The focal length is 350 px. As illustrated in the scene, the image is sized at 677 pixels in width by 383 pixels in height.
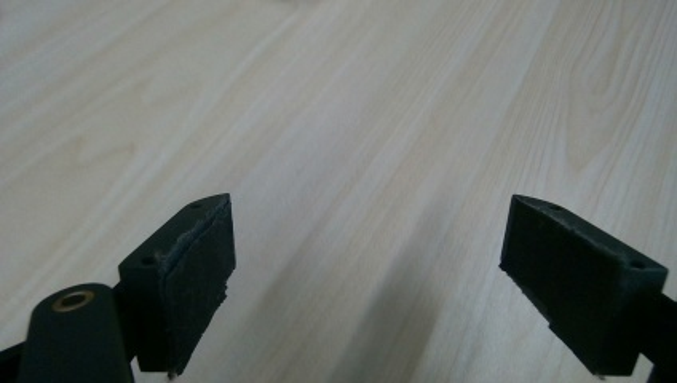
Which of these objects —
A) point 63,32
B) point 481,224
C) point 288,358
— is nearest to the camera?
point 288,358

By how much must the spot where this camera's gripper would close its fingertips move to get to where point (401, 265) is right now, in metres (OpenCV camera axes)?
(0.014, 0.022, 0.019)

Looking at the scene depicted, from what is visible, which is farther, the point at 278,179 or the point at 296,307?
the point at 278,179

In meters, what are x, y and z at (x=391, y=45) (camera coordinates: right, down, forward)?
(0.029, -0.077, 0.181)

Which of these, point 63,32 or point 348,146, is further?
point 63,32

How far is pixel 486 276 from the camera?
0.131 m

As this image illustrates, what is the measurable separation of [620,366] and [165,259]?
0.087 m

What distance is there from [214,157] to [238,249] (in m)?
0.043

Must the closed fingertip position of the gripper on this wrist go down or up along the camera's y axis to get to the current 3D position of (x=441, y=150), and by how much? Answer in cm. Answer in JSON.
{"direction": "up", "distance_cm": 2.5}

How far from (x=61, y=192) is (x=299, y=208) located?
0.311 feet

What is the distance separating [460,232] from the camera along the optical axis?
0.454 ft

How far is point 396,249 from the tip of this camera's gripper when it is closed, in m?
0.030

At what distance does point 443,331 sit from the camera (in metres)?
0.122

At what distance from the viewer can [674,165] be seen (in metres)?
0.158

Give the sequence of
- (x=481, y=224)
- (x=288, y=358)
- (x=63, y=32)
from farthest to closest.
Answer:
(x=63, y=32)
(x=481, y=224)
(x=288, y=358)

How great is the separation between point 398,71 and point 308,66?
45 mm

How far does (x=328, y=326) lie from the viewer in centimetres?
12.1

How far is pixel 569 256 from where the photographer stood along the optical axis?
72 millimetres

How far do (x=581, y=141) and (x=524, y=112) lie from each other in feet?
0.094

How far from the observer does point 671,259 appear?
0.138 m

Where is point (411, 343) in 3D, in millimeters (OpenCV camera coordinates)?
(26, 53, 120)

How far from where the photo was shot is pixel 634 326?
0.063m

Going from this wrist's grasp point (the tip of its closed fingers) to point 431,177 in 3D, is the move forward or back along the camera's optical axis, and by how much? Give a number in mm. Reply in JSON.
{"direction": "forward", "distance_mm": 36}

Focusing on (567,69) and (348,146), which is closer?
(348,146)

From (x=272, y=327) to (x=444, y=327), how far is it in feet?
0.200

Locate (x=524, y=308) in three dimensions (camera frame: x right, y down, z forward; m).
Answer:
(0.069, 0.044, 0.127)

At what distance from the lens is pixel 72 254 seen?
126 mm
